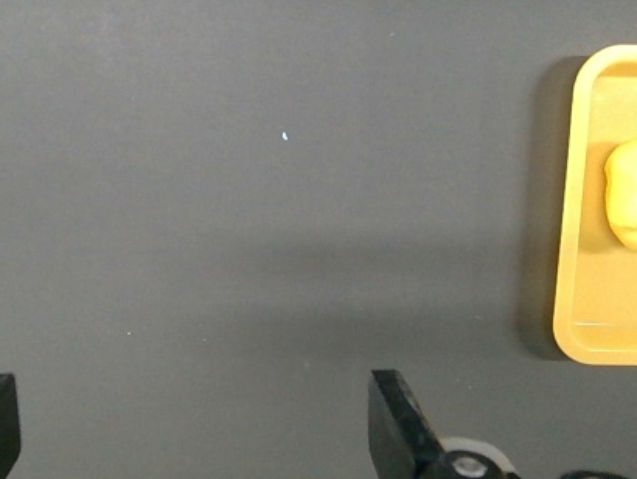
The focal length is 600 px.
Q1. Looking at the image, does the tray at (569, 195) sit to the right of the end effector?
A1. Yes.

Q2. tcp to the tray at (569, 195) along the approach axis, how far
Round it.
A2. Approximately 33 centimetres.

